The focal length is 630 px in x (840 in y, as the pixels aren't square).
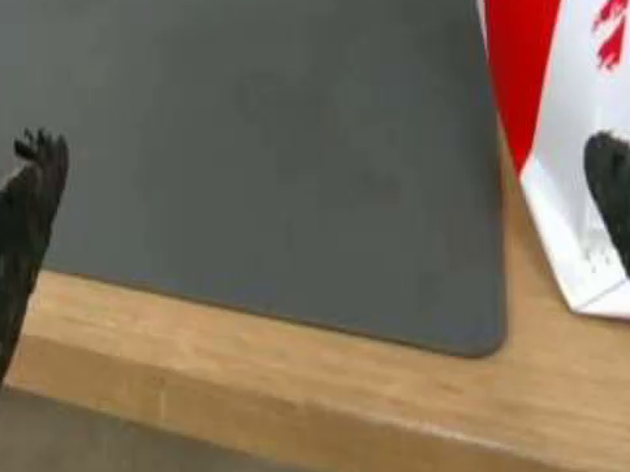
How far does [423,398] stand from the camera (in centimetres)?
22.0

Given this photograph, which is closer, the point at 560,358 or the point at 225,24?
the point at 560,358

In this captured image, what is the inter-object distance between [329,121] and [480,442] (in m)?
0.18

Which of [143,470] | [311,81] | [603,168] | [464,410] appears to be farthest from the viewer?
[143,470]

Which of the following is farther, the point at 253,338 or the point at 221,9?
the point at 221,9

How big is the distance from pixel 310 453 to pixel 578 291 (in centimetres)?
11.0

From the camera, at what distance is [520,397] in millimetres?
222

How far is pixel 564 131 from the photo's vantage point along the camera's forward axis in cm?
23.3

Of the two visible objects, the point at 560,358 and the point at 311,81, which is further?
the point at 311,81

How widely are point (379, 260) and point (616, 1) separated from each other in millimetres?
115

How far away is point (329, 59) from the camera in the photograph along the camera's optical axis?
0.42 meters

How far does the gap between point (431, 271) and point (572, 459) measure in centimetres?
8.1

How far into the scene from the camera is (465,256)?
273mm

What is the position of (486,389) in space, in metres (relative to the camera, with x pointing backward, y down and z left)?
(-0.224, 0.039, -0.058)

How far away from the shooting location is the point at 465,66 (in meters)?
0.41

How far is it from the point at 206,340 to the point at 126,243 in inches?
2.47

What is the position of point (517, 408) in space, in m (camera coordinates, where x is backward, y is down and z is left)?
(-0.219, 0.043, -0.067)

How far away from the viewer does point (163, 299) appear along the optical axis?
25.0 cm

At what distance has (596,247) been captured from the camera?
0.792ft

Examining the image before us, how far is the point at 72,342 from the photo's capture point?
232mm

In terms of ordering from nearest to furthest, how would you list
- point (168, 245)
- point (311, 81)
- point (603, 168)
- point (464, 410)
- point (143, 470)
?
point (603, 168) → point (464, 410) → point (168, 245) → point (311, 81) → point (143, 470)

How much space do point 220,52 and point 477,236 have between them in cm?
21.5

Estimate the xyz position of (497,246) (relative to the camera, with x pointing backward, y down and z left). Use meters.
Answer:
(-0.279, 0.003, -0.078)
